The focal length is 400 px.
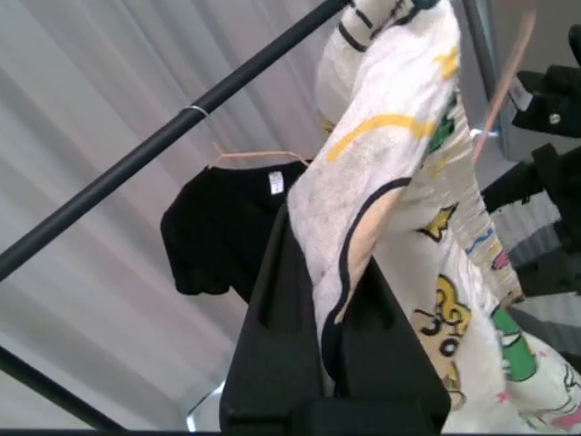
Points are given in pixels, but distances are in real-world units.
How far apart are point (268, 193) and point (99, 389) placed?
104.9cm

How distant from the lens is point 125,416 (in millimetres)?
1341

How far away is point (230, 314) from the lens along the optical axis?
4.591 ft

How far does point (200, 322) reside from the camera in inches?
52.75

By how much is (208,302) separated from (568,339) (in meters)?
0.996

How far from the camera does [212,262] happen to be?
72.4cm

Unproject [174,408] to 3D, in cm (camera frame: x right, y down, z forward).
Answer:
(-44.4, 73.5, 148.6)

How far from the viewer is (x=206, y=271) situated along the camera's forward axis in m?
0.755

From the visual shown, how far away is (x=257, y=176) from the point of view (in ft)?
1.923

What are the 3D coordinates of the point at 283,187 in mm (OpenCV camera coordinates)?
(-10, -46, 589)

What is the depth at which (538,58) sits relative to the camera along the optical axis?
145.9 cm

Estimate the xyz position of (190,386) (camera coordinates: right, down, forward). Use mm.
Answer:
(-382, 650, 1488)

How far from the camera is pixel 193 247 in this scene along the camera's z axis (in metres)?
0.711

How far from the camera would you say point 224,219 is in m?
0.647
